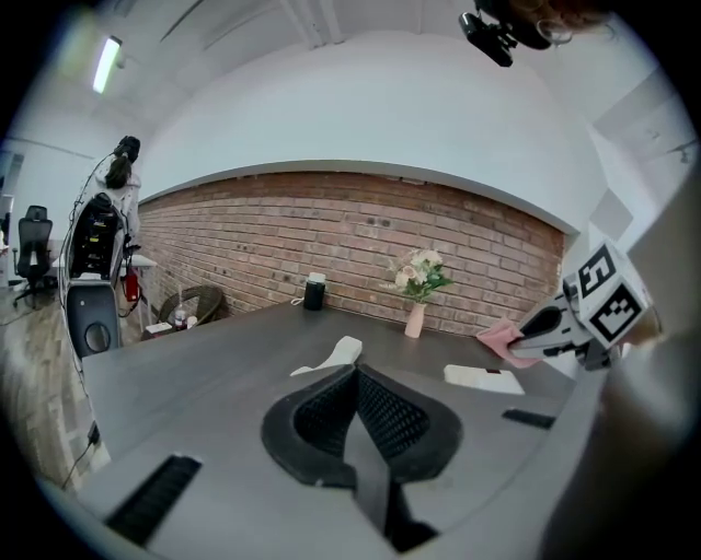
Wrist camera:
Determine whether the surface at (393, 347) or the surface at (208, 326) is closer to the camera.
Answer:
The surface at (208, 326).
Which lies at a shorter distance from the camera: the surface at (297, 360) or the surface at (381, 273)?
Answer:
The surface at (297, 360).
Depth ordering question: the surface at (290, 224) in front of the surface at (321, 398) relative to the camera? Reply YES or NO.
Answer:
NO.
Give me the direct distance from the surface at (381, 273) to the surface at (297, 360).
Answer:
0.541 m.
Can you tell how far the surface at (368, 251) is from the camera?
Answer:
0.764 m.
